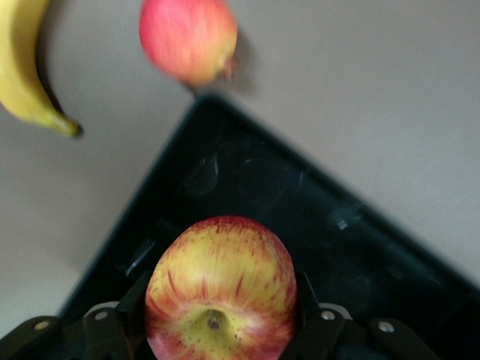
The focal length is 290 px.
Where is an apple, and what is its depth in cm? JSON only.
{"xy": [220, 292], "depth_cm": 11.6}
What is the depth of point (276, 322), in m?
0.119
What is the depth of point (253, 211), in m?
0.301
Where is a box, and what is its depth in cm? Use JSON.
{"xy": [337, 225], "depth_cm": 29.3}
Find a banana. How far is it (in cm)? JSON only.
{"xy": [26, 76], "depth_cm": 28.1}
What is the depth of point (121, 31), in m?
0.284
